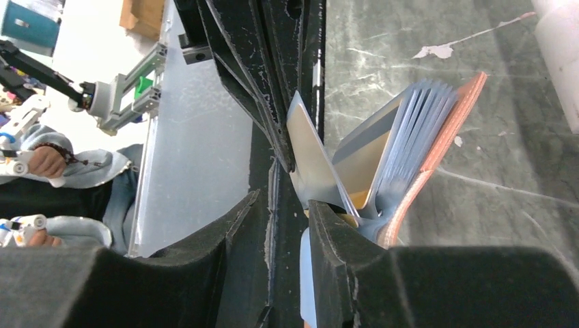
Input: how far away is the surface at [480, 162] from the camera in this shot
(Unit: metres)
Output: 0.214m.
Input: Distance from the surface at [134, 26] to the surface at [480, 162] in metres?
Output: 2.910m.
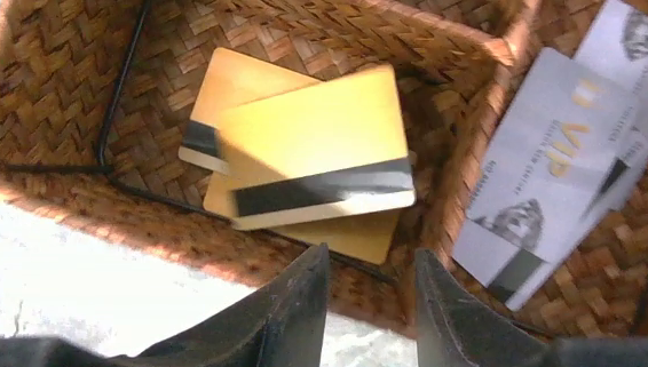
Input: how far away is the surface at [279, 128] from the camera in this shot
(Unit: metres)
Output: 0.214m.
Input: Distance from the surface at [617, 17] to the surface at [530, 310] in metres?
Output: 0.141m.
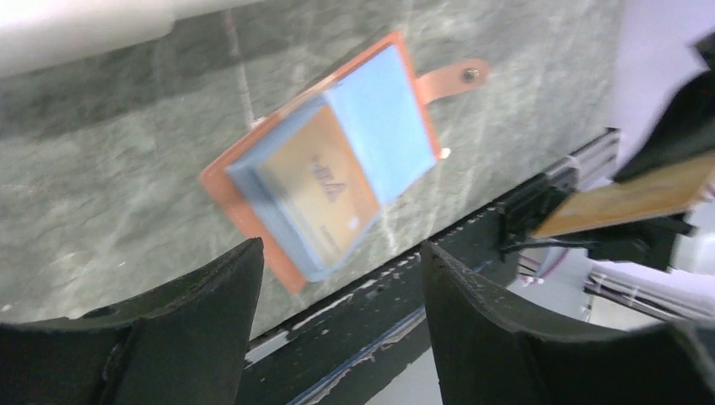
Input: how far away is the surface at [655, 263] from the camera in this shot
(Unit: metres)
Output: 0.372m.
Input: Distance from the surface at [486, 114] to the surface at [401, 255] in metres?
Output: 0.159m.
